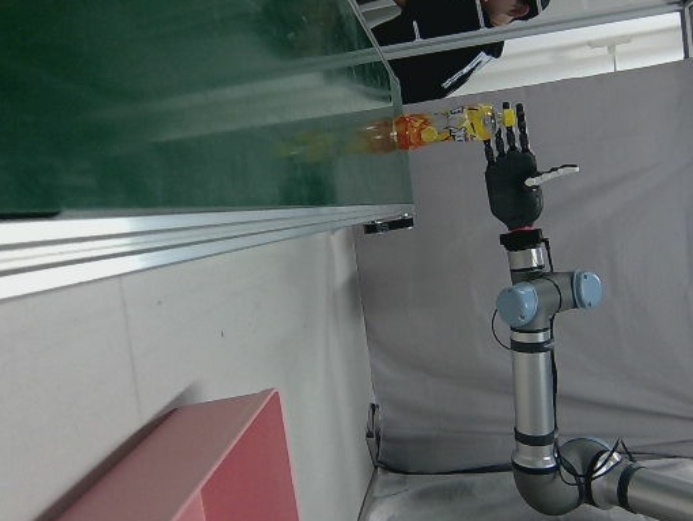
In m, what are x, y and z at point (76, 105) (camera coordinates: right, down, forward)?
(-0.077, -0.044, 0.180)

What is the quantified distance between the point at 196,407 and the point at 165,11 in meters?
0.461

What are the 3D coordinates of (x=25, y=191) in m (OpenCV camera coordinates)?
(-0.080, -0.017, 0.158)

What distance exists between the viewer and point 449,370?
5.612 ft

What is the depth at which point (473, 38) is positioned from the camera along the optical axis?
5.297 ft

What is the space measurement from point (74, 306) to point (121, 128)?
335mm

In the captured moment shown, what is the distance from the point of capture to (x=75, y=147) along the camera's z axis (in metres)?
0.179

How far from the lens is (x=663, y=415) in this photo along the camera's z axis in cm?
161.3

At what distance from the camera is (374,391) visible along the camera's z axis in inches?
69.02

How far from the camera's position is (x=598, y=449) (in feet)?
4.235

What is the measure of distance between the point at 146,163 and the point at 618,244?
1571mm

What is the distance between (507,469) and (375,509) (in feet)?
1.355

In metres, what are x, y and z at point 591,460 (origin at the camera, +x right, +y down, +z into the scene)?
(0.495, 0.403, 1.261)

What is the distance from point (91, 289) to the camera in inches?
20.75

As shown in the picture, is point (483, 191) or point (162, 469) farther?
point (483, 191)

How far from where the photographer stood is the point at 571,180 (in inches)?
62.73

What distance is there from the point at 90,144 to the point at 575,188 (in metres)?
1.564

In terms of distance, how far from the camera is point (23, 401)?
43.6 centimetres

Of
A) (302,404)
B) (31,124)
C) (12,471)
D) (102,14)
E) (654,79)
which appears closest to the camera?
(31,124)

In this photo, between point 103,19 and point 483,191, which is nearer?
point 103,19

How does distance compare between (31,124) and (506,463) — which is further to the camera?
(506,463)

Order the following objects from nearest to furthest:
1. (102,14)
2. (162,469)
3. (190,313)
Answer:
(102,14) < (162,469) < (190,313)

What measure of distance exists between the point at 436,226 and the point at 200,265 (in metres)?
1.022
